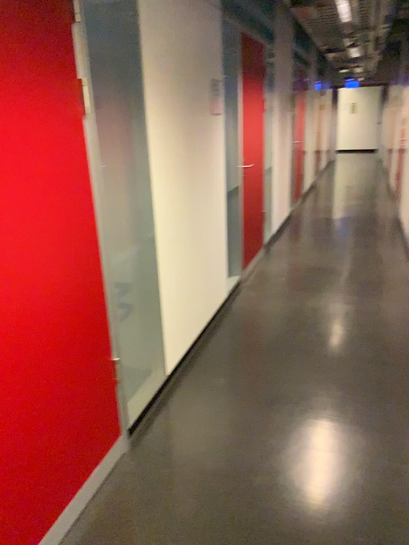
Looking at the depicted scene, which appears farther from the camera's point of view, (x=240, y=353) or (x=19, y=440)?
(x=240, y=353)

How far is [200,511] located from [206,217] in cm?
196

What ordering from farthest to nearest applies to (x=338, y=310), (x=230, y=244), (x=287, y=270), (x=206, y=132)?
(x=287, y=270) → (x=230, y=244) → (x=338, y=310) → (x=206, y=132)

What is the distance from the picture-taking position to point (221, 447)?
212 centimetres

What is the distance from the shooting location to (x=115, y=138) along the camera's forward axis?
208cm

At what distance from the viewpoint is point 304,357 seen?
2.87 m

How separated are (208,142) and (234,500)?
228cm

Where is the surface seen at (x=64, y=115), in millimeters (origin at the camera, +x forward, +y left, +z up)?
(1582, 489, 531)

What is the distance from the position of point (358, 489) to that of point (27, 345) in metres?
1.43

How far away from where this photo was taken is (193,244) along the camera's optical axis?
299 cm

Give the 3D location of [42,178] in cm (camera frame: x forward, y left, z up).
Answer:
(149, 53, 29)

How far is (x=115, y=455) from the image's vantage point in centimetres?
207

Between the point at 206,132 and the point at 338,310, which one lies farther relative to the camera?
the point at 338,310

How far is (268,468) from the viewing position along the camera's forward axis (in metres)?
1.98

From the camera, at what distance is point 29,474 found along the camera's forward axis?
60.4 inches

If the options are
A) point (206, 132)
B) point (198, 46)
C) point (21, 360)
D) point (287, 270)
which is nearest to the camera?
point (21, 360)

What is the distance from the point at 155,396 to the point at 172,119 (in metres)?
1.54

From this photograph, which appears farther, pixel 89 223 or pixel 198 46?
pixel 198 46

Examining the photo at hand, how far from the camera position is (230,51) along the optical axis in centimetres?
372

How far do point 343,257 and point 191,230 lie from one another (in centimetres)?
241

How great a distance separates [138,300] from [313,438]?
1.09 m

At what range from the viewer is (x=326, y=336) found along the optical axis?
3.13 m

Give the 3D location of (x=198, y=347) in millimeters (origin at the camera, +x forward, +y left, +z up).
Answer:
(3059, 37, -545)
